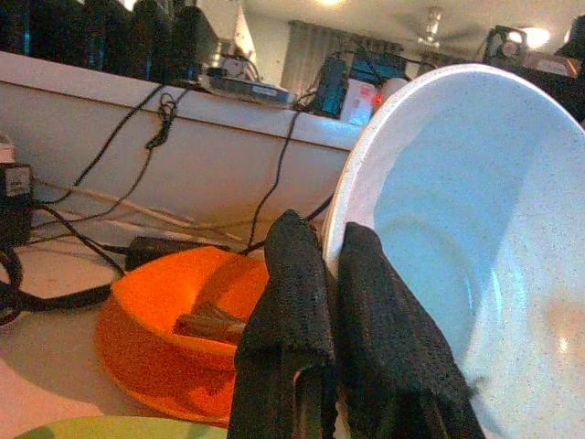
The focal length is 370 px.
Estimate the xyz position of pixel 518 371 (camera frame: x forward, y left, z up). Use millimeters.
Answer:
(157, -94, -63)

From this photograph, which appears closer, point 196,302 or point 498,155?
point 498,155

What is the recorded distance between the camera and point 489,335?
0.165m

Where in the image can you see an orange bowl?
(168, 329)

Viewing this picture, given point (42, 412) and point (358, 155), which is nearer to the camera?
point (358, 155)

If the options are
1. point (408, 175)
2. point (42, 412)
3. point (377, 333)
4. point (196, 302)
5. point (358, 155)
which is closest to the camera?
point (377, 333)

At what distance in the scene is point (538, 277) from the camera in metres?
0.166

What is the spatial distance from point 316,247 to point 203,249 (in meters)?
0.370

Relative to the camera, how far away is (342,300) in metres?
0.073

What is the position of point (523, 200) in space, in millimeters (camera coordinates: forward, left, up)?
(162, -100, 10)

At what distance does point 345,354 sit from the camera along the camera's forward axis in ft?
0.217

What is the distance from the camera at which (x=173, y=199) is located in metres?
0.524

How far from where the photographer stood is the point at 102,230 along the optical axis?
0.522 meters

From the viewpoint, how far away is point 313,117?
1.613 feet

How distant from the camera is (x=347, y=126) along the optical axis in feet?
1.628

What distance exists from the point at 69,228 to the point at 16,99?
7.37 inches

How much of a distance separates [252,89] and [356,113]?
175 mm

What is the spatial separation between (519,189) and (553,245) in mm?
30
